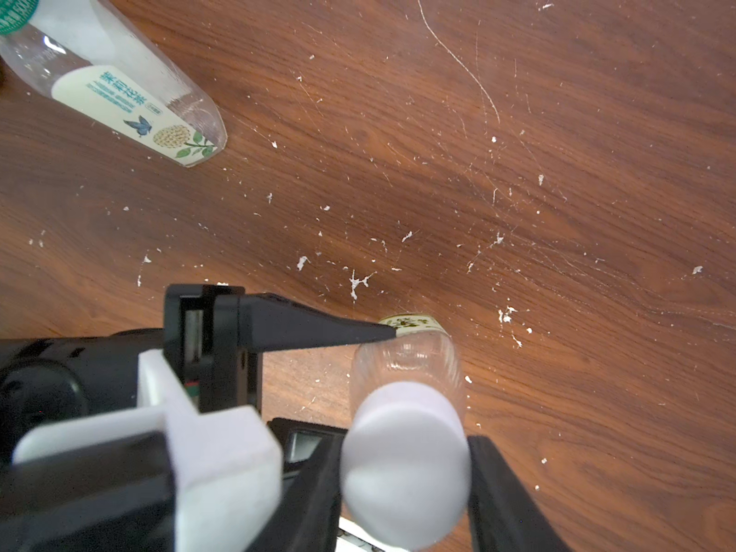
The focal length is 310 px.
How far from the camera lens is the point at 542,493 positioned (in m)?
0.280

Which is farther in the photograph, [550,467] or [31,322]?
[31,322]

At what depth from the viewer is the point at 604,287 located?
0.285 metres

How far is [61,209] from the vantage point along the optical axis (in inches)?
13.51

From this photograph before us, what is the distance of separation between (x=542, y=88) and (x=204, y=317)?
1.169 feet

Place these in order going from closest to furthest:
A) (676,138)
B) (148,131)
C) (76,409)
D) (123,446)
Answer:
(123,446) < (76,409) < (148,131) < (676,138)

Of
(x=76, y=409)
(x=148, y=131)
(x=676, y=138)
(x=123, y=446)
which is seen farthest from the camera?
(x=676, y=138)

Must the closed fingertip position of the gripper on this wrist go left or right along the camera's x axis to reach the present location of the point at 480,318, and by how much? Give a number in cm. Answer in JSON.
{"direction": "right", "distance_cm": 10.4}

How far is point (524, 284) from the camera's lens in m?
0.293

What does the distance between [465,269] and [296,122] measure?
0.223 metres

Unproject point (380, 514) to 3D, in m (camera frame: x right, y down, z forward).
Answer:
(0.004, 0.061, 0.085)

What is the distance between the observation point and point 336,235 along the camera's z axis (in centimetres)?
31.4

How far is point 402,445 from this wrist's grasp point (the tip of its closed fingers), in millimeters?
12

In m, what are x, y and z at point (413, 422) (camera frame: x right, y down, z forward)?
(0.013, 0.038, 0.086)

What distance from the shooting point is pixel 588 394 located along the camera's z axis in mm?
281

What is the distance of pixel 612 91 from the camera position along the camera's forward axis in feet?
0.972

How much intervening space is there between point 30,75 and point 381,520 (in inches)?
11.46

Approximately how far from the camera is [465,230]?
30.2 cm

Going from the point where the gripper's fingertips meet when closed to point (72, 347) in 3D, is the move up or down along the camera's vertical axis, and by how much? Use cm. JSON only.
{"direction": "up", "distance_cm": 2.4}

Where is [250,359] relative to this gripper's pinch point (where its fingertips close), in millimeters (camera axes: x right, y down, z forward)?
(-65, -13, 62)

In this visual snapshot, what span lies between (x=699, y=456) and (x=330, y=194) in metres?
0.428

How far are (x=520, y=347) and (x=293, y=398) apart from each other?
0.747ft

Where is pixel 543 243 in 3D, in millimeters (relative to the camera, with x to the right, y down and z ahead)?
(175, -30, 294)

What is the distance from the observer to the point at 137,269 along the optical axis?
13.07 inches

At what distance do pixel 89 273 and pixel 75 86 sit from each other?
0.193 m

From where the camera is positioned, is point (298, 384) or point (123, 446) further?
point (298, 384)

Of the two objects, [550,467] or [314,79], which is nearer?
[550,467]
